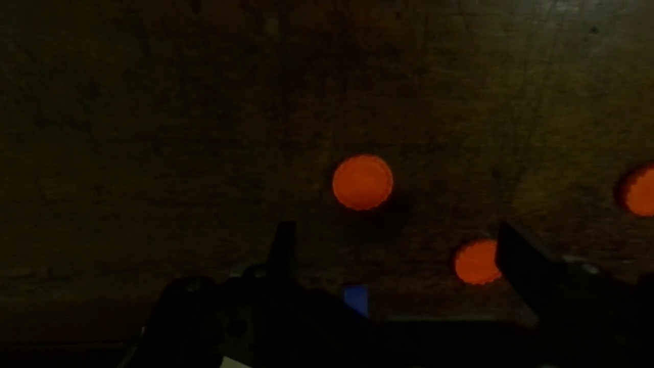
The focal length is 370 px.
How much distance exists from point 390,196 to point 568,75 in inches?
4.02

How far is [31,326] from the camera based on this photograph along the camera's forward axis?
9.81 inches

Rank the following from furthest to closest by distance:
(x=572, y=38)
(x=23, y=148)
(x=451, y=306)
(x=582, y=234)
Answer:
1. (x=451, y=306)
2. (x=582, y=234)
3. (x=23, y=148)
4. (x=572, y=38)

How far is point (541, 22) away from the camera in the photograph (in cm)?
16.5

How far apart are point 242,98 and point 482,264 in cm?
16.7

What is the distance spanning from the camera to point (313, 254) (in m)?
0.226

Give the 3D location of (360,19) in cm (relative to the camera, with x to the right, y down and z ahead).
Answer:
(1.4, -7.3, 16.4)

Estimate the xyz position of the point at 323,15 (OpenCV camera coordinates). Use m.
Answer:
(-0.002, -0.074, 0.163)

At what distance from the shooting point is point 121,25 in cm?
16.4

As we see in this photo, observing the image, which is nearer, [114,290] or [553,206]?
[553,206]

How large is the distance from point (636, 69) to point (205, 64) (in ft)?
0.658

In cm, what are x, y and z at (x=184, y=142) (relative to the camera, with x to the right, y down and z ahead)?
(-7.3, -2.2, 19.0)

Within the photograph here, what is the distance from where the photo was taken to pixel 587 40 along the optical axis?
169mm

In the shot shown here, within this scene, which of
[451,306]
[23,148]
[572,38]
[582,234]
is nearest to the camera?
[572,38]

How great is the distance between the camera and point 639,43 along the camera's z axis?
17.0 cm

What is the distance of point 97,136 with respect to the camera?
7.41 inches

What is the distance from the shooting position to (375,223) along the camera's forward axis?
0.215 meters

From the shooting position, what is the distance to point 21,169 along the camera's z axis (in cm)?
19.6

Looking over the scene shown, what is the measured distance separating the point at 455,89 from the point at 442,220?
7.5 centimetres

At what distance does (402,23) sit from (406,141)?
0.056m

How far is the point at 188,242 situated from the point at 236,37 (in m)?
0.120

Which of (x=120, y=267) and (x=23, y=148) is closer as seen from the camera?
(x=23, y=148)

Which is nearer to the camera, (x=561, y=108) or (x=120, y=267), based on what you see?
(x=561, y=108)
